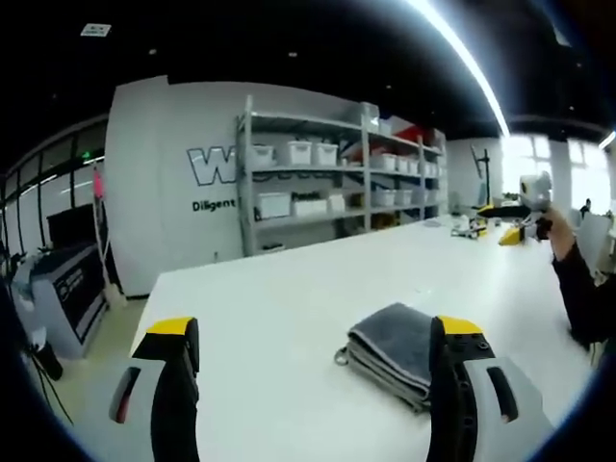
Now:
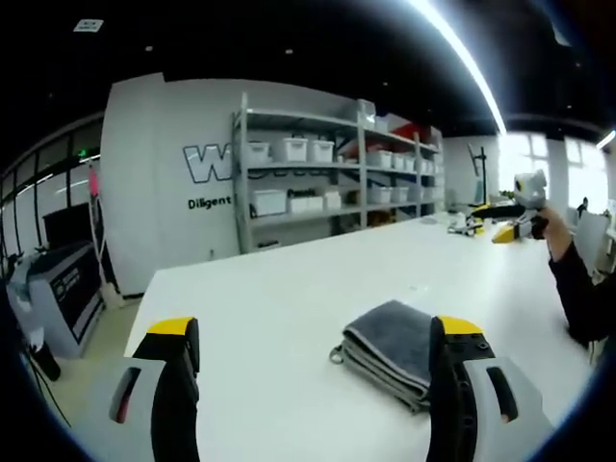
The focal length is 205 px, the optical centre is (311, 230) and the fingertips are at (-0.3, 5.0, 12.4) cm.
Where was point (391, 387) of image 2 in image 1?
[394, 388]
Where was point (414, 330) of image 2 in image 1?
[417, 332]
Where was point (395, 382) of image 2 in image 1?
[398, 383]
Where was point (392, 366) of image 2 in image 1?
[396, 367]
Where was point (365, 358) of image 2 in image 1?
[369, 360]
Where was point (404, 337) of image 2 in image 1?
[410, 340]
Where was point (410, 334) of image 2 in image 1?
[416, 337]
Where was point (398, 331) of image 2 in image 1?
[404, 334]
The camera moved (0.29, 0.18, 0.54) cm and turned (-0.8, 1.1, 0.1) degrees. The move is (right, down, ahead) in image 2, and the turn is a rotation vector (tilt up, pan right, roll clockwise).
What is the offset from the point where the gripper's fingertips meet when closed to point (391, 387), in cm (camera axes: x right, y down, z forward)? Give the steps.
In image 1: (394, 388)
Lens distortion: too large to triangulate
Estimated depth: about 20.0 cm
Right of the camera: about 10.8 cm
Down from the camera: about 21.2 cm
From the fingertips = (right, down, depth) - fingertips = (10.8, 21.2, 20.0) - (-0.3, 5.0, 12.4) = (11.1, 16.2, 7.6) cm
Between the fingers? no
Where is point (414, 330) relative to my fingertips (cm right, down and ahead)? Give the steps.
In image 1: (417, 332)
Lens distortion: too large to triangulate
Estimated depth: about 27.5 cm
Right of the camera: about 16.9 cm
Down from the camera: about 16.4 cm
From the fingertips = (right, down, depth) - fingertips = (16.9, 16.4, 27.5) - (-0.3, 5.0, 12.4) = (17.2, 11.4, 15.1) cm
Between the fingers? no
